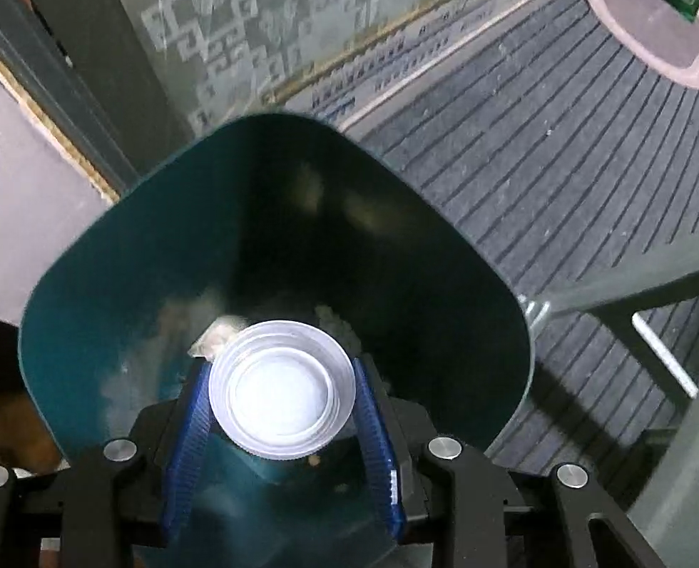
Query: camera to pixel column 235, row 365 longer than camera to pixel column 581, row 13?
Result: nope
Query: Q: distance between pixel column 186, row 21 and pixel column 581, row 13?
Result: Just about 80.5 cm.
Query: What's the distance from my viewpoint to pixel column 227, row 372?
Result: Close to 12.2 cm.
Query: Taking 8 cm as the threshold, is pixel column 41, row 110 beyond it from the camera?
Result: yep
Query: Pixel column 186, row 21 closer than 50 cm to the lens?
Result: yep
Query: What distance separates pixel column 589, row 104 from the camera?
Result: 59.6 cm, roughly.
